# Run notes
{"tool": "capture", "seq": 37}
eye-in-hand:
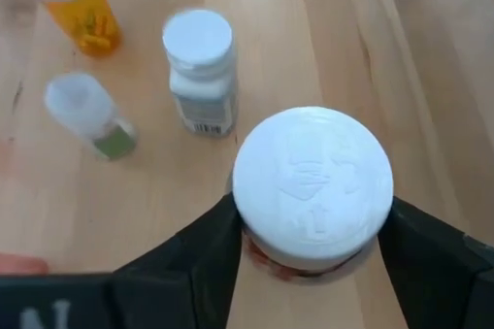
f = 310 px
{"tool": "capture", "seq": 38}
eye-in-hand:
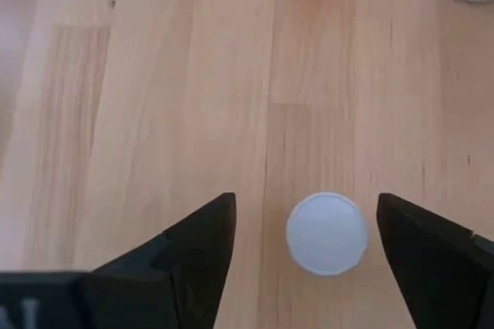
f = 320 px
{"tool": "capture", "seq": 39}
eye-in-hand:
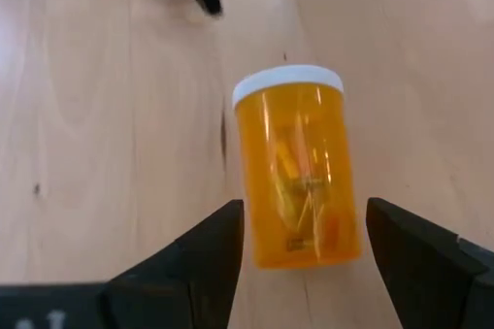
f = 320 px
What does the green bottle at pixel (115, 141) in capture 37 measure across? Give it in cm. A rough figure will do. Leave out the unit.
3
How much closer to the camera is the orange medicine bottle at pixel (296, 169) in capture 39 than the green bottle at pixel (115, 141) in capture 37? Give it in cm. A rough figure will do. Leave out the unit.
12
